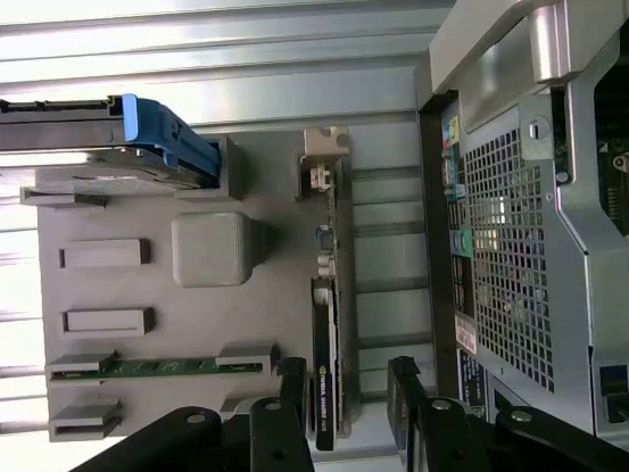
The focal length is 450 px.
Of the spot at pixel x=125, y=174 and the card @ x=328, y=322, the lower depth value goes to the spot at pixel x=125, y=174.
Comparing how far the spot at pixel x=205, y=458 and the spot at pixel x=528, y=141 are from the camera, the farther is the spot at pixel x=528, y=141.
The 3D distance between the spot at pixel x=205, y=458 and the card @ x=328, y=322 comes to 15 cm.
The camera sees the spot at pixel x=29, y=127 at a depth of 16 cm.
